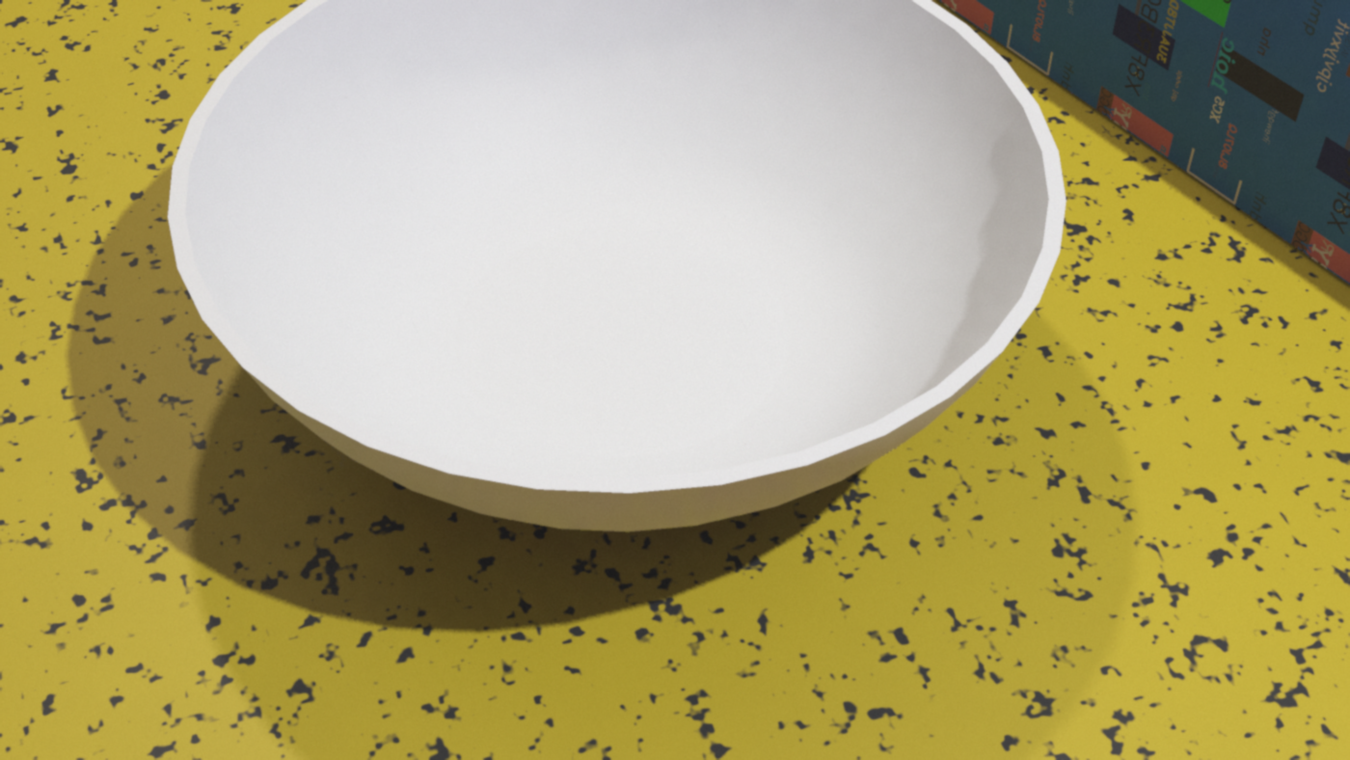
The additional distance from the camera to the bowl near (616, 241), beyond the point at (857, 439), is 0.100 m.
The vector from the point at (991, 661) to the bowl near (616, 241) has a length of 0.124 m.
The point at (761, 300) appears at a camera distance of 0.381 m.
